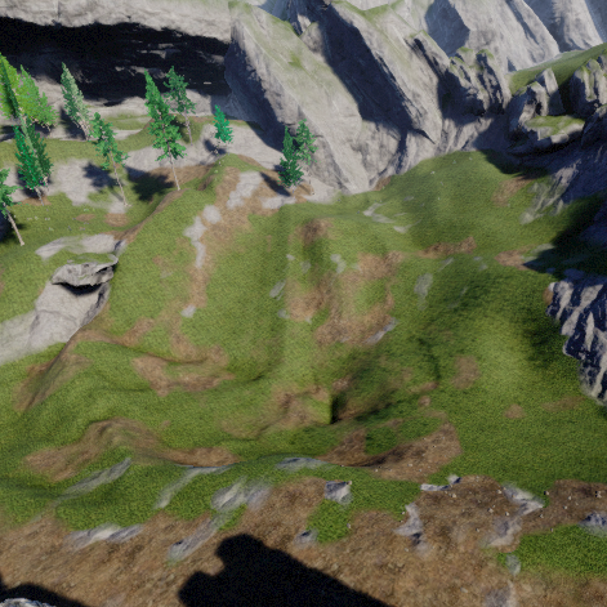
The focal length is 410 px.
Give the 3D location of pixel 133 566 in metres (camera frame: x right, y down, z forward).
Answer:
(-8.89, 13.85, 22.05)

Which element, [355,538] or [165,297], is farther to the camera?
[165,297]

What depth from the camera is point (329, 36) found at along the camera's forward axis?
3165 inches

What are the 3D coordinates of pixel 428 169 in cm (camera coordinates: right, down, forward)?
(2226, -2366, 7212)

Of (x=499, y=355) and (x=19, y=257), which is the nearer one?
(x=499, y=355)

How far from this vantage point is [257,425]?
3806 cm

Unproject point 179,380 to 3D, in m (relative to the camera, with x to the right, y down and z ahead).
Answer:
(-12.89, 8.17, 44.04)

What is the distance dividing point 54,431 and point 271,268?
3170cm

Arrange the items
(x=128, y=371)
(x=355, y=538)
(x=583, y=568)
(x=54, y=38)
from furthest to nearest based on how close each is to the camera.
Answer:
(x=54, y=38) > (x=128, y=371) > (x=355, y=538) > (x=583, y=568)

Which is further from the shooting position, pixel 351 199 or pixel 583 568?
pixel 351 199

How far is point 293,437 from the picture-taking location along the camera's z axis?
120 ft

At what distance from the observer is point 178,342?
49.7m

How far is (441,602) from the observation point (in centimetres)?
1737

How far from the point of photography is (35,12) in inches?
2637

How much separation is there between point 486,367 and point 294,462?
65.3 ft

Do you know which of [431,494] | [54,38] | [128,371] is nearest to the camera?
[431,494]

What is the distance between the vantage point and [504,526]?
20421mm

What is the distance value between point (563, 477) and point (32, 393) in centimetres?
4539

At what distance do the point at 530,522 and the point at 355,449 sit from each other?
1431 centimetres

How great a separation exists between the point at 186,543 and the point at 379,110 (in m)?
78.4

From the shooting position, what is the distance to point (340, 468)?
27.0m

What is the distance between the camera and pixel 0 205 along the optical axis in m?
53.9

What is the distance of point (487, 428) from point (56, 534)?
29439 mm
